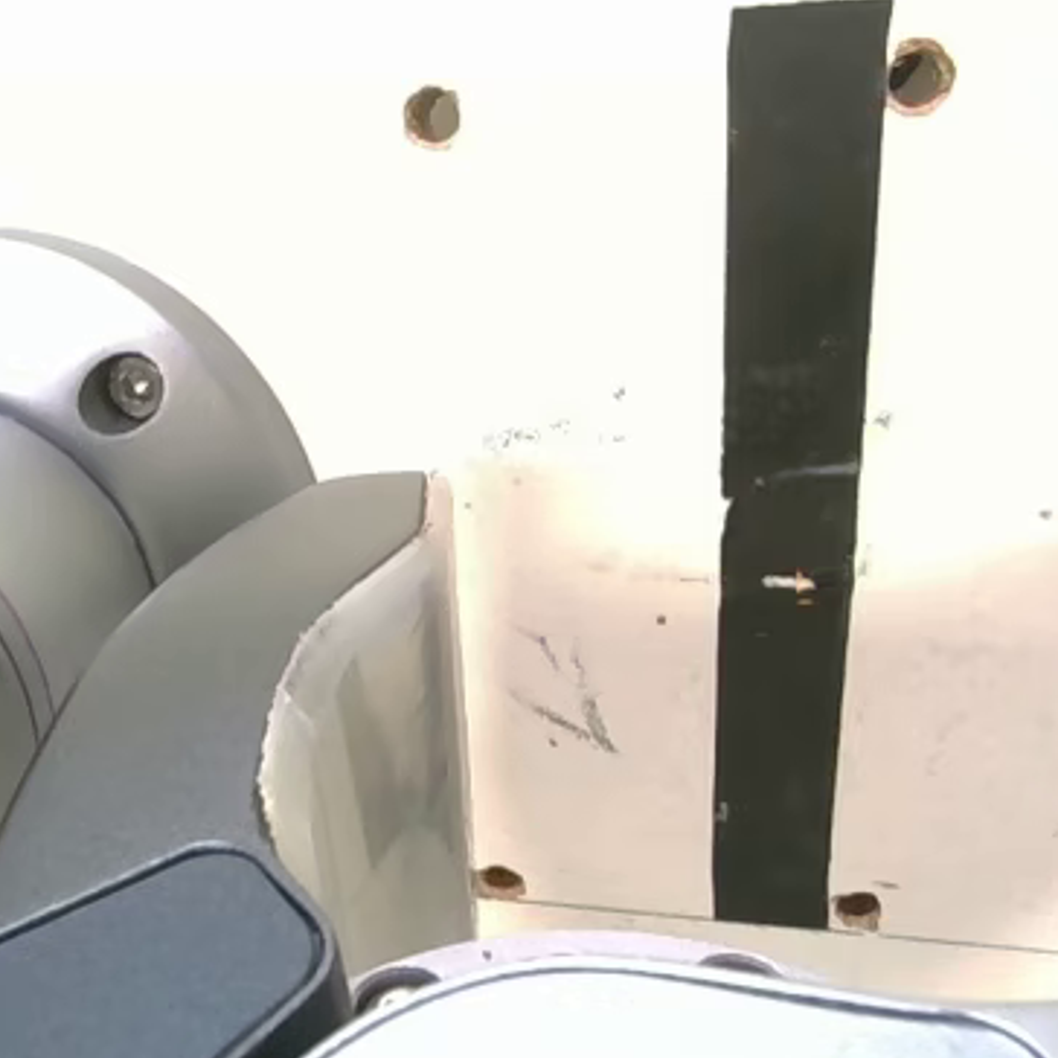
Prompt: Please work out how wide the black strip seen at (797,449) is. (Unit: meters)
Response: 0.020 m

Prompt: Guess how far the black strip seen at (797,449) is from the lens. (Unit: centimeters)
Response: 16.8 cm

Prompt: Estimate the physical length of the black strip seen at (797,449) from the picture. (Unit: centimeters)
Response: 14.9 cm

